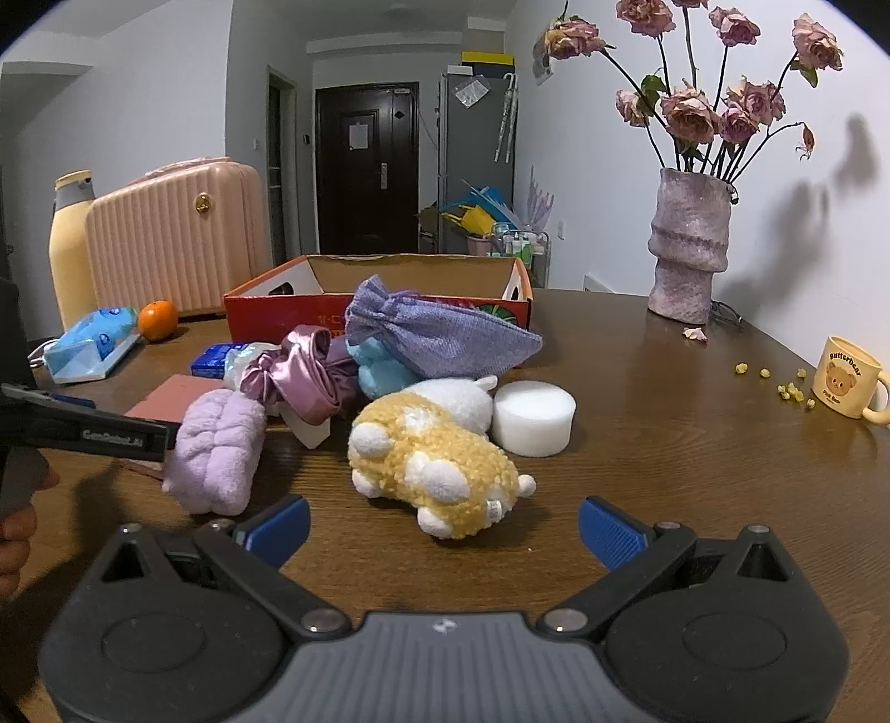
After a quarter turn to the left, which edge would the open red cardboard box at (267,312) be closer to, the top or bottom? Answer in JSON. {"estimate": "bottom"}
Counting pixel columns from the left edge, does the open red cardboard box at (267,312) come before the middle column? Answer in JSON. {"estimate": "yes"}
